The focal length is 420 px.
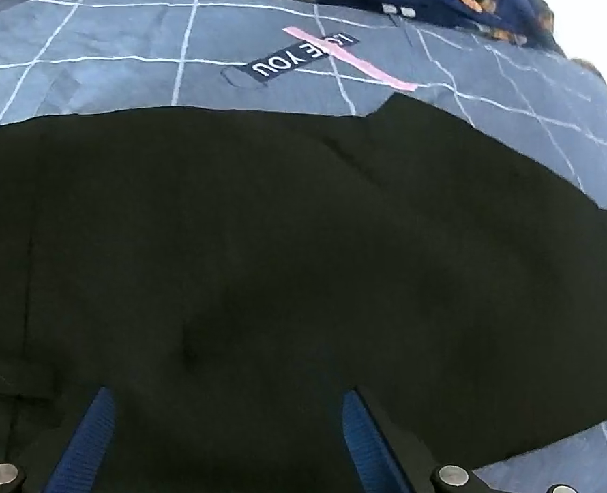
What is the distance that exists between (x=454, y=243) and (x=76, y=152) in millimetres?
202

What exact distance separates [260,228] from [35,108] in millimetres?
191

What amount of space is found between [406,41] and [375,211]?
29.7 cm

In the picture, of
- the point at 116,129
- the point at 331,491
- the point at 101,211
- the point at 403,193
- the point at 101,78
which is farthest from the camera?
the point at 101,78

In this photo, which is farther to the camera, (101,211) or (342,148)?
(342,148)

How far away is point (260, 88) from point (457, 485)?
284 mm

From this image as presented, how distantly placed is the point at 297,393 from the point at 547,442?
0.145m

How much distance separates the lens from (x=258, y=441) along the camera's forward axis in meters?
0.139

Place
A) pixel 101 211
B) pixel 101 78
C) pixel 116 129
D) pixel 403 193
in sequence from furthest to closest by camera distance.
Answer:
pixel 101 78 → pixel 403 193 → pixel 116 129 → pixel 101 211

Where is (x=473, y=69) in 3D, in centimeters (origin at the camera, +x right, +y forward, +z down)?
(20.2, 42.4, -20.1)

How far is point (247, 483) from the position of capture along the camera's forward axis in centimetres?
13.0

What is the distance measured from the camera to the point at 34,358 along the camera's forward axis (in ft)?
0.412

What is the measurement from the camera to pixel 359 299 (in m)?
0.183

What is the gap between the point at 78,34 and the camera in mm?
302

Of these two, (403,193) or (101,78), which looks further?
(101,78)

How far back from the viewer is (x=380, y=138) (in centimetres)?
26.2

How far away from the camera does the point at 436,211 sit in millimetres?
239

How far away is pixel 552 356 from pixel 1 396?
0.883ft

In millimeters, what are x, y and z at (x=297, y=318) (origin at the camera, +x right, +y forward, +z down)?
(-2, 169, 29)

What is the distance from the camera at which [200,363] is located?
147 millimetres

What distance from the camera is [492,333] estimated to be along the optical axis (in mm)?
201

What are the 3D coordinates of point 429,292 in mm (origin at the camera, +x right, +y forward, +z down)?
(62, 199, 22)
